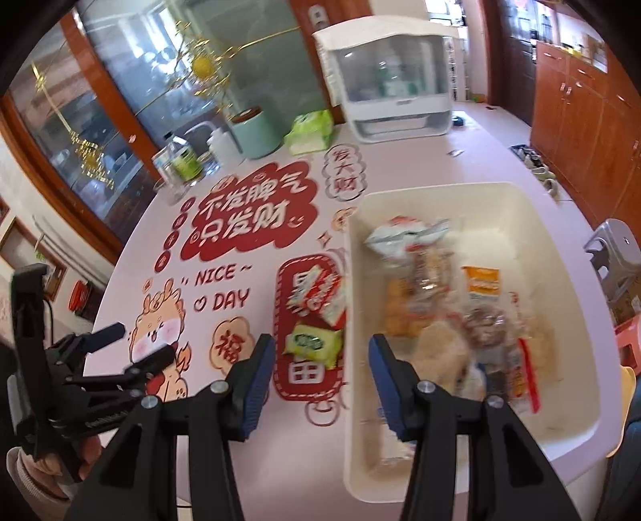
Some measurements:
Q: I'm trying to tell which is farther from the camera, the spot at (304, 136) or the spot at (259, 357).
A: spot at (304, 136)
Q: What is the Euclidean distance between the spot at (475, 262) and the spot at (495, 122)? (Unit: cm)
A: 255.8
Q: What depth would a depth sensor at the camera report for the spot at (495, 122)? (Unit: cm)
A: 162.9
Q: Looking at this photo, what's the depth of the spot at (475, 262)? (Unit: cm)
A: 28.3
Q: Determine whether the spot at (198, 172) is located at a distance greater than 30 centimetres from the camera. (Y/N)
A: Y.
